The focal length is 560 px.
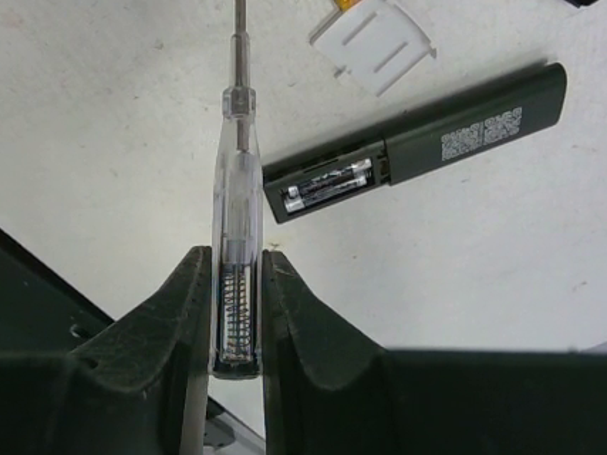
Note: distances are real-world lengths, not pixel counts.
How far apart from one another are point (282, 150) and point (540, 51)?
13.0cm

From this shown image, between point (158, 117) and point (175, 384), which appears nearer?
point (175, 384)

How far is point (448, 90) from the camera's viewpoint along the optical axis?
269mm

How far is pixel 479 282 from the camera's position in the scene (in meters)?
0.442

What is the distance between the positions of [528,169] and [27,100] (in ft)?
0.908

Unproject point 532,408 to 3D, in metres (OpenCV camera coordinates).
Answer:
(0.013, 0.010, 0.034)

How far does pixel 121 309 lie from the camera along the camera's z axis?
325 mm

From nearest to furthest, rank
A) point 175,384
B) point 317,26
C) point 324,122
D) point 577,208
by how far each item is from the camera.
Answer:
point 175,384
point 317,26
point 324,122
point 577,208

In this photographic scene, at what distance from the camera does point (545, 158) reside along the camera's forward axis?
1.113 ft

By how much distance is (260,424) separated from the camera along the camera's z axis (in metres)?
0.542

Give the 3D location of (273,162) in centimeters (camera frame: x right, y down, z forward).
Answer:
(-1.5, -3.1, 26.9)

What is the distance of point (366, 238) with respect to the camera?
346 mm

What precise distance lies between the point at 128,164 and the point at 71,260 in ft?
0.237

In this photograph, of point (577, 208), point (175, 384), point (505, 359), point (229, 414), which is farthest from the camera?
point (229, 414)

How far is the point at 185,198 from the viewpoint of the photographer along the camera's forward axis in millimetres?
269

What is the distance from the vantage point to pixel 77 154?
227 millimetres

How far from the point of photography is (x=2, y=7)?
6.70 inches

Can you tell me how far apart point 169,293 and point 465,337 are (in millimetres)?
461

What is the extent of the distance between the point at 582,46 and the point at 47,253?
0.278m

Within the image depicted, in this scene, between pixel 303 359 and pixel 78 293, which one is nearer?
pixel 303 359

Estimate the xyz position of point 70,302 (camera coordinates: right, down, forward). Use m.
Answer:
(-0.130, 0.042, 0.305)

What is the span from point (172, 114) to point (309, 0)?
0.235 ft

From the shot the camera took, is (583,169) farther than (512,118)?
Yes
